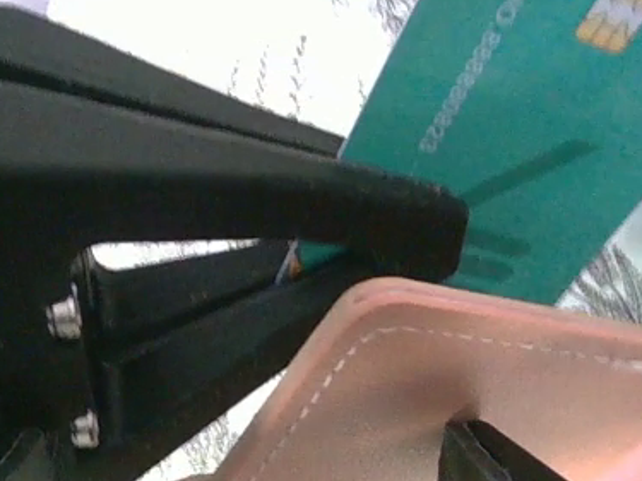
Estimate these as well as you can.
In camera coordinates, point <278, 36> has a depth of 22 centimeters.
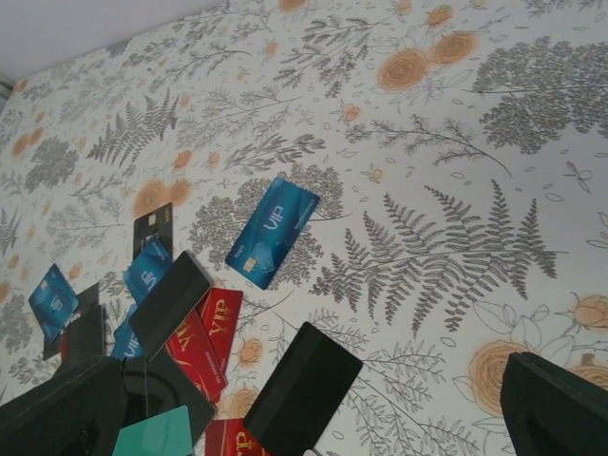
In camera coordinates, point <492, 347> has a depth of 23 centimeters.
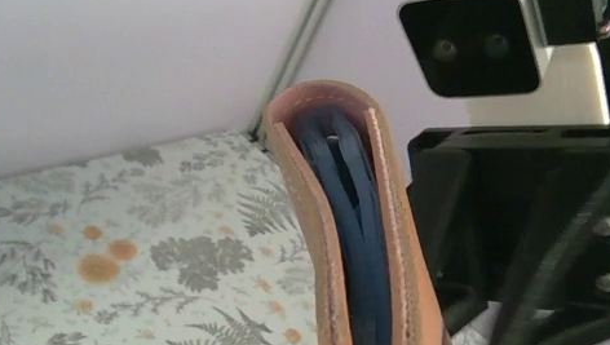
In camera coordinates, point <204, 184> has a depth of 81 centimeters.
